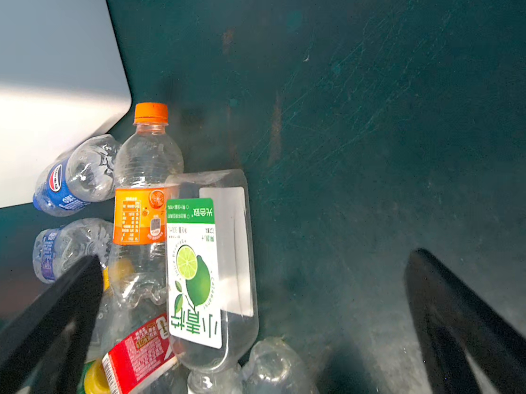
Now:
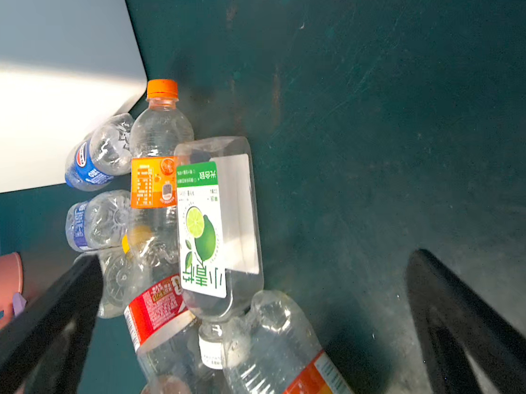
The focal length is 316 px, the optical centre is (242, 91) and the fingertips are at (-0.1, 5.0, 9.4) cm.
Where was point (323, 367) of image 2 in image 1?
out of view
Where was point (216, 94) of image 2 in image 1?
[209, 120]
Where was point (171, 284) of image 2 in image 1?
[156, 327]
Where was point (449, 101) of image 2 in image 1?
[461, 151]
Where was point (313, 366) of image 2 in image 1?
out of view
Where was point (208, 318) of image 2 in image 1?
[199, 369]
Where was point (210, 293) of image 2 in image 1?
[202, 342]
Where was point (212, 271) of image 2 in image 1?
[206, 317]
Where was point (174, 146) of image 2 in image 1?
[164, 177]
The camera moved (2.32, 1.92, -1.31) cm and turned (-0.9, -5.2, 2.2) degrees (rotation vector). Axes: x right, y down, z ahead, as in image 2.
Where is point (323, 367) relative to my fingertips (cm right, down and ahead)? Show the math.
Match in image 1: out of view, so can't triangulate
Estimated depth ≈ 18.8 cm
Right of the camera ≈ 4.8 cm
Down from the camera ≈ 15.5 cm
Offset = (right, down, depth) − fingertips = (4.8, 15.5, 18.8) − (-0.1, 5.0, 9.4) = (4.9, 10.5, 9.4) cm
Is that point where the fingertips would close? no
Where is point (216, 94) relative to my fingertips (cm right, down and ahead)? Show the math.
Match in image 1: (209, 120)
Lens distortion: small
Without the rotation = (209, 120) rotated by (0.9, 5.2, -2.2) degrees = (239, 116)
Shift in x = 239 − 216 = 23 px
Pixels from centre = 239 − 242 = -3 px
Depth = (focal length × move right − pixels from centre × move ahead) ÷ shift = (316 × 2.32 − (-3) × (-1.31)) ÷ 23 = (733.12 − 3.93) ÷ 23 = 729.19 ÷ 23 = 31.7 cm
Right of the camera = (x − centre x) × depth ÷ focal length = (216 − 242) × 31.7 ÷ 316 = -2.6 cm
Down from the camera = (y − centre y) × depth ÷ focal length = (94 − 91) × 31.7 ÷ 316 = 0.3 cm
Offset = (right, down, depth) − fingertips = (-2.6, 0.3, 31.7) − (-0.1, 5.0, 9.4) = (-2.5, -4.7, 22.3) cm
Is that point where the fingertips would close? no
